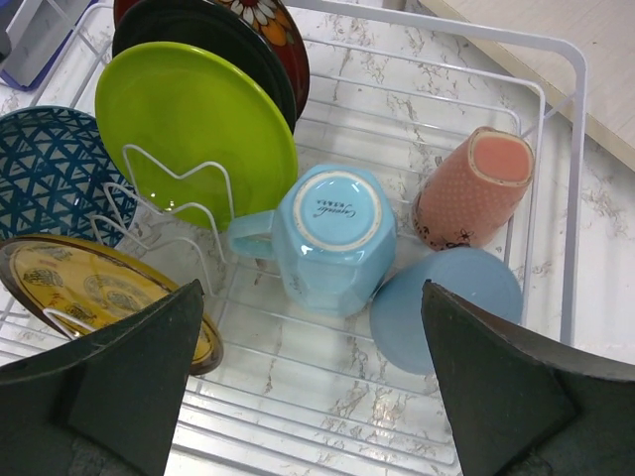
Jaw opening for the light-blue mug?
~73 mm

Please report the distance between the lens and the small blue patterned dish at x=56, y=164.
~267 mm

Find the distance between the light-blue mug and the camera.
~205 mm

